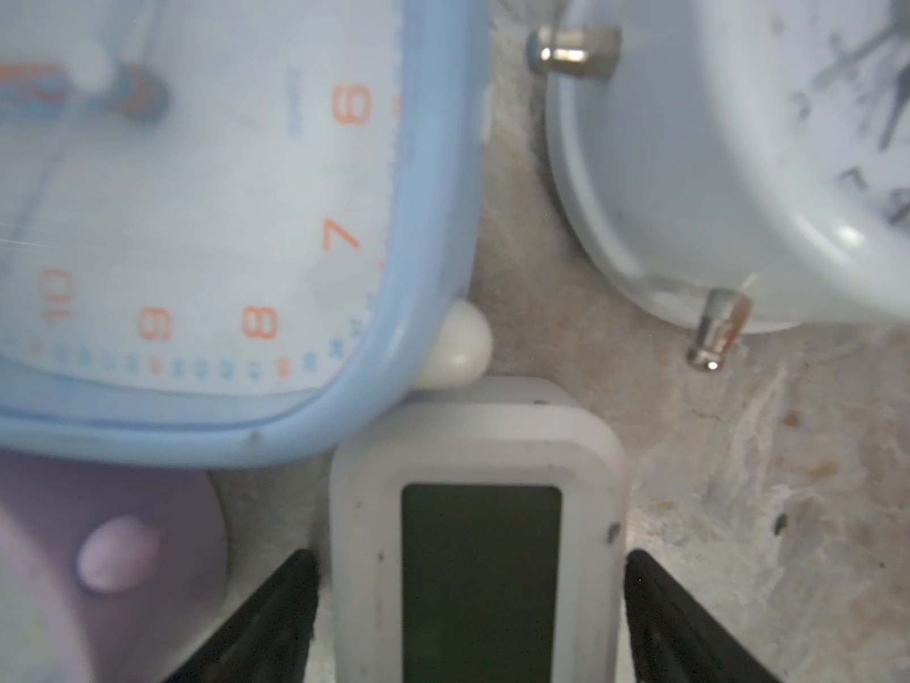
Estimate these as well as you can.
Q1. Distance between end-effector fingertips and the lilac clock at (29, 562)? In centimetres, please. Leave out the unit.
A1. 8.1

Q2. Along the gripper frame's vertical axis, how far is the blue clock at (176, 206) from where the gripper points? In centimetres, please. Leave out the unit. Use signs: + is up.
A2. 8.0

Q3. Compute the lateral displacement of the blue clock at (176, 206) from the center of the fingertips. In centimetres, please. Leave out the unit. Count right as positive.
A3. -4.2

Q4. What movement along the gripper's own three axes takes its tips to the alarm clock at (477, 533)? In centimetres, please. Leave out the unit. Positive means right and up and forward.
A4. (0.0, 3.0, -1.6)

